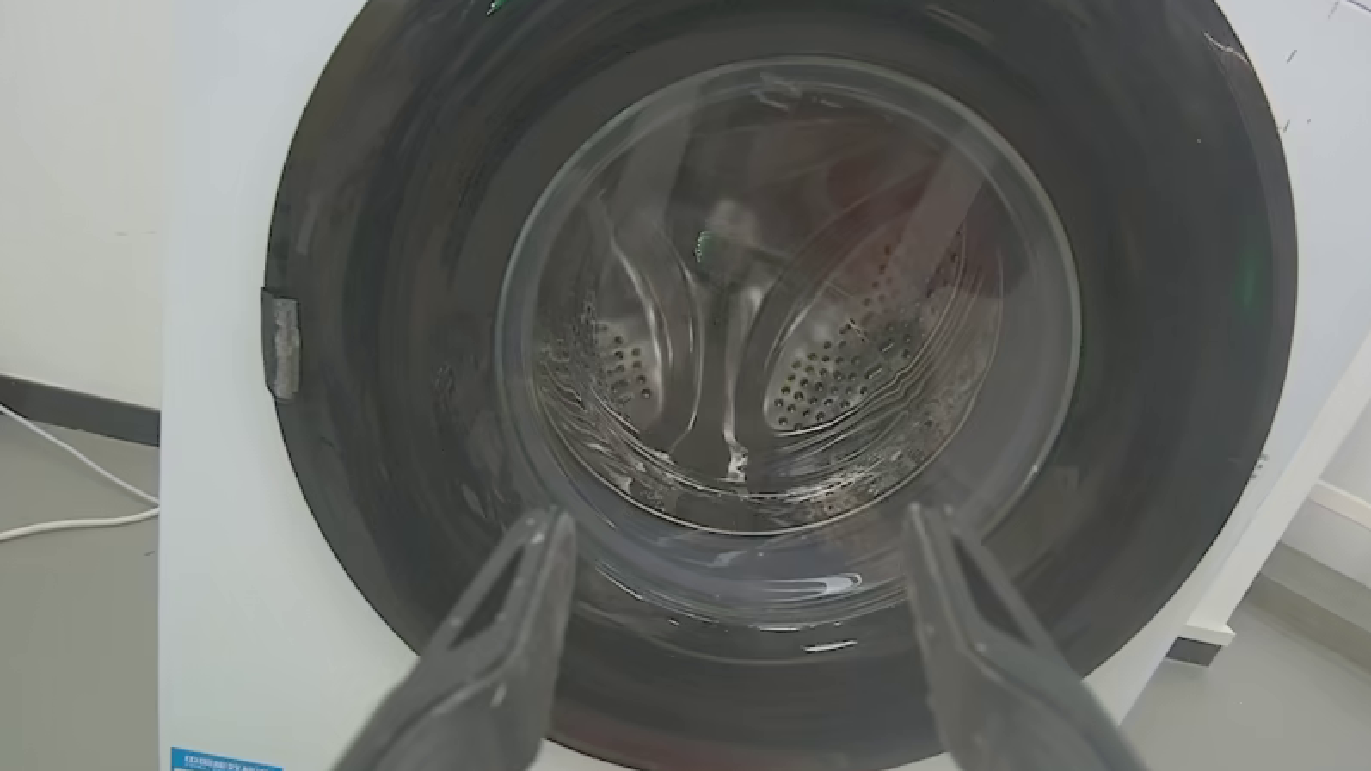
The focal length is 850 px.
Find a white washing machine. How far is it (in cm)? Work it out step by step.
Pixel: (756, 209)
Edge pixels: (166, 405), (1308, 423)
Span in pixels = sqrt((1308 - 166)^2 + (423 - 405)^2) = 1142 px
Actual span: about 61.9 cm
Distance from the camera = focal length * actual span / span in pixels = 850 * 61.9 / 1142 = 46.1 cm
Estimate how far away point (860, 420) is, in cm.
51.9
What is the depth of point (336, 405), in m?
0.40
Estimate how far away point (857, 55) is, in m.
0.37
